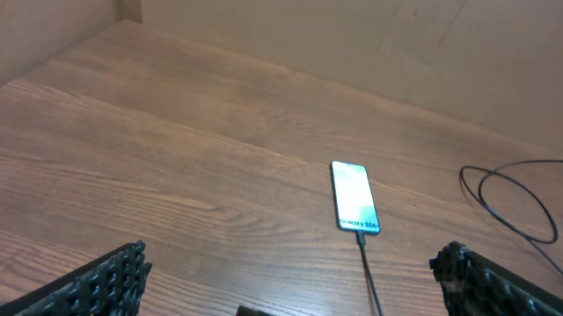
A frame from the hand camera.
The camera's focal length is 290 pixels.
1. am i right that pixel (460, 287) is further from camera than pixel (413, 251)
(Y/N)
N.
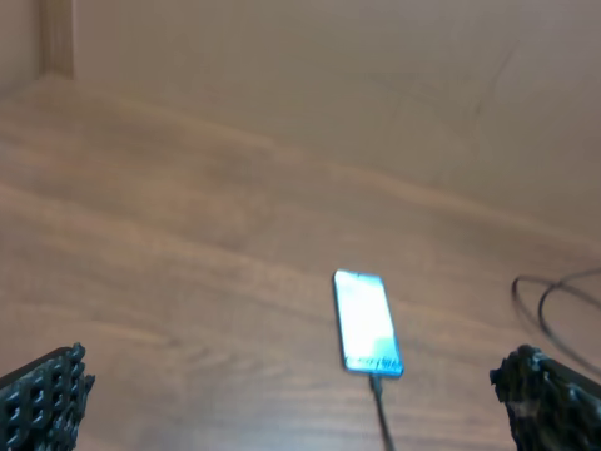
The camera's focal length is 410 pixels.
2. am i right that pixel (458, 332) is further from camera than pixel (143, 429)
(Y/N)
Y.
